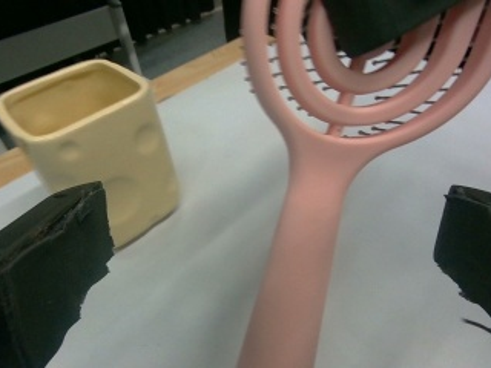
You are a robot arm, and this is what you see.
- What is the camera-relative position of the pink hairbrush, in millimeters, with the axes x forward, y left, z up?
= (89, -53, 32)
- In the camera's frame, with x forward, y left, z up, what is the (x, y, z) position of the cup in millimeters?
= (258, 119, 63)
